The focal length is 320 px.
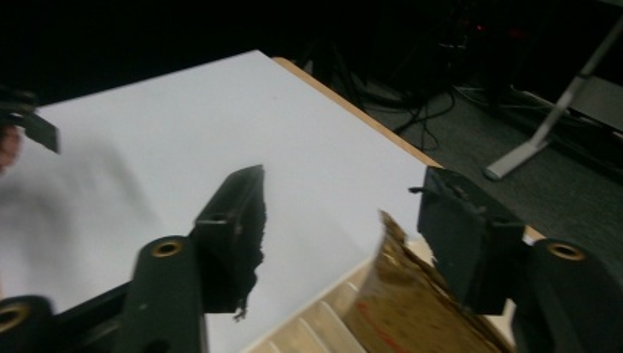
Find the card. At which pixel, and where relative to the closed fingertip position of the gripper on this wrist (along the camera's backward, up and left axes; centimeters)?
(400, 299), offset (-6.2, -6.1, -4.0)

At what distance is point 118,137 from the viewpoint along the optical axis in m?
0.479

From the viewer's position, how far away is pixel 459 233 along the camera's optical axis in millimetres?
78

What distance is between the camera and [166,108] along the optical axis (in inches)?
21.25

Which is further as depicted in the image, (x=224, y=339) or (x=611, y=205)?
(x=611, y=205)

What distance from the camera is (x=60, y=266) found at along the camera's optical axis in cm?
33.1

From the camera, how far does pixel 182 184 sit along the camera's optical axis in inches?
16.59

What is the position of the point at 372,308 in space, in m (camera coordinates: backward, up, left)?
(-0.198, -0.082, -0.038)

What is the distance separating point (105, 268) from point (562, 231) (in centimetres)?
152.4

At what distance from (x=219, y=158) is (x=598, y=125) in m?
2.165

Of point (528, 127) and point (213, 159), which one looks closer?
point (213, 159)

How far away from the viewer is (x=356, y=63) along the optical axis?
5.726 feet

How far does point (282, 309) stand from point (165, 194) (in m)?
0.214

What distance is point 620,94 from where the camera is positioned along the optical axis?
4.145ft

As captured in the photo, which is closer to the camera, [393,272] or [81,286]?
[393,272]

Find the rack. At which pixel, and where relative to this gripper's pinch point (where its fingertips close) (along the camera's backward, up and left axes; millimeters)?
(323, 325), offset (-141, -112, -2)

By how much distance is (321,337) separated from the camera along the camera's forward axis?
0.247 m

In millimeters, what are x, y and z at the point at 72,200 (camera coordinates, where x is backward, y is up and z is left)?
(-392, -30, 294)
